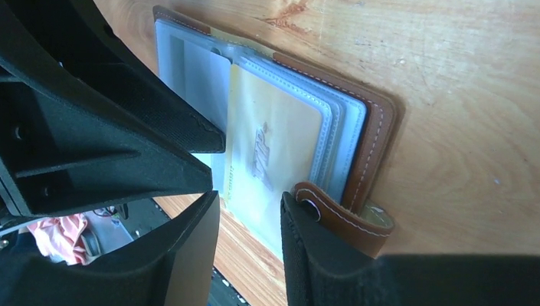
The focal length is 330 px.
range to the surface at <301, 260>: 7 cm
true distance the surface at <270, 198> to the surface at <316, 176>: 4 cm
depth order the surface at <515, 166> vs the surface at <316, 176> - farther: the surface at <316, 176>
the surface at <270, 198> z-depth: 16 cm
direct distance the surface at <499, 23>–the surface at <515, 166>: 4 cm
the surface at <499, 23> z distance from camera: 8 cm
